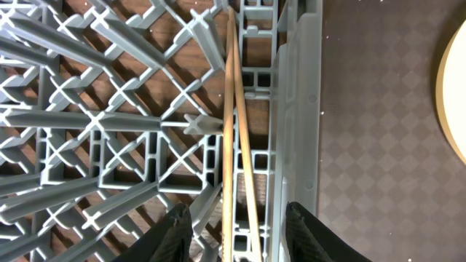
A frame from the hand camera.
Needed: the hand-frame displacement taking the fingertips to the wooden chopstick at (238, 76).

4 millimetres right, 28 millimetres up, 117 millimetres forward

